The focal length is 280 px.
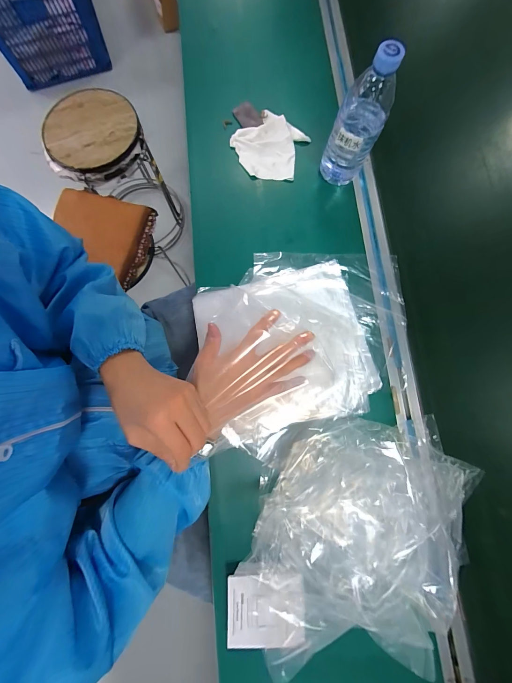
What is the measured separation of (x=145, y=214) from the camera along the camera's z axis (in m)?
0.784

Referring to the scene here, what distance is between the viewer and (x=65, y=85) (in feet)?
4.109

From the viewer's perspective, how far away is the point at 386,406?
471 millimetres

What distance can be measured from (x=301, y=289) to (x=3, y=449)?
407mm

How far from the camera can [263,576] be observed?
1.278 ft

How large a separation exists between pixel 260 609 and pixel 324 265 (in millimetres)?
497

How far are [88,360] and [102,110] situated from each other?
0.865 metres

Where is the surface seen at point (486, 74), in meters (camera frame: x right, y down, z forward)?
(0.917, -1.075, 1.118)

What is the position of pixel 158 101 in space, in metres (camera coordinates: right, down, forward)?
(-0.467, -1.153, 1.252)

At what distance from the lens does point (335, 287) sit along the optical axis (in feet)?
1.558

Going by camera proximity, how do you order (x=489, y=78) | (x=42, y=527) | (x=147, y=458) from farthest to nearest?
(x=489, y=78) → (x=147, y=458) → (x=42, y=527)

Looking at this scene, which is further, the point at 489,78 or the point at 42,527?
the point at 489,78

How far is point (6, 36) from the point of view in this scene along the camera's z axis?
1064mm

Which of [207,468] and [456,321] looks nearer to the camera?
[207,468]

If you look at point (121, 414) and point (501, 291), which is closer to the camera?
point (121, 414)

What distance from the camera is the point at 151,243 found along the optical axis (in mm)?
805

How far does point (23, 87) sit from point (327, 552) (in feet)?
7.239

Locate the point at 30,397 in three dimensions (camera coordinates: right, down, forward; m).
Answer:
(-0.188, 0.044, 0.227)

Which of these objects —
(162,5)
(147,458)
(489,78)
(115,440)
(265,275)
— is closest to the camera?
(147,458)

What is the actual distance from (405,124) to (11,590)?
188.0 cm

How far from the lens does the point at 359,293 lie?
0.479 meters

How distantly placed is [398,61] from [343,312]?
322 mm

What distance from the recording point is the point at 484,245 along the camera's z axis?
1.262 metres
